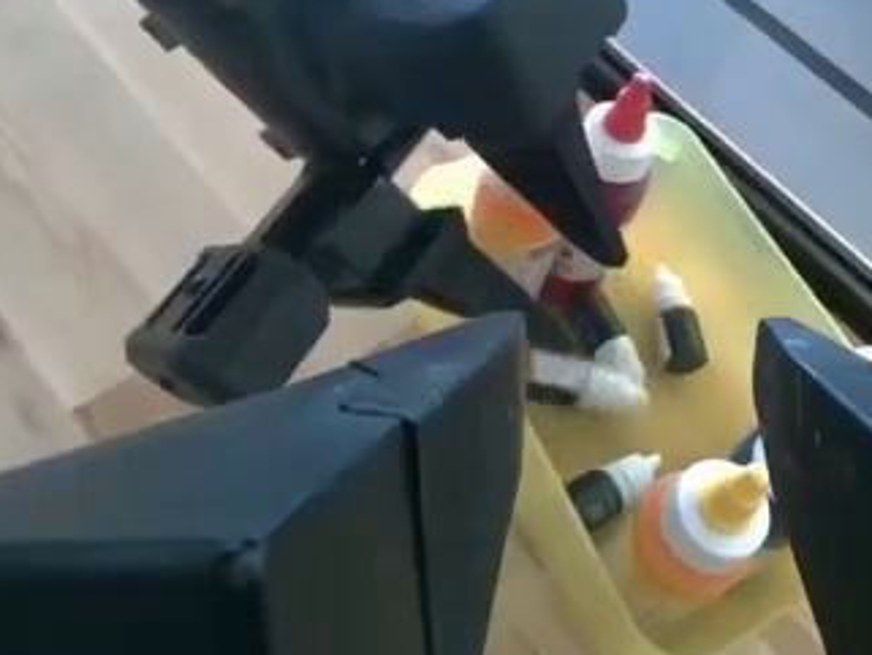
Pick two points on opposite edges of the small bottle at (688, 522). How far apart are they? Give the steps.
True size: about 3.4 cm
Edge pixels: (663, 477), (727, 590)
Apparent size = sqrt((727 - 663)^2 + (590 - 477)^2) = 130 px
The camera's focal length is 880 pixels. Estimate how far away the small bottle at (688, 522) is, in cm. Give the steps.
Distance from the camera = focal length * true size / apparent size = 880 * 3.4 / 130 = 23.0 cm
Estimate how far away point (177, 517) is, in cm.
4.7
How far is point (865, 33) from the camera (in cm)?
207.6
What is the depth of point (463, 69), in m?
0.180
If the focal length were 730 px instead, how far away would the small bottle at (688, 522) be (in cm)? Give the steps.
Distance from the camera = focal length * true size / apparent size = 730 * 3.4 / 130 = 19.1 cm
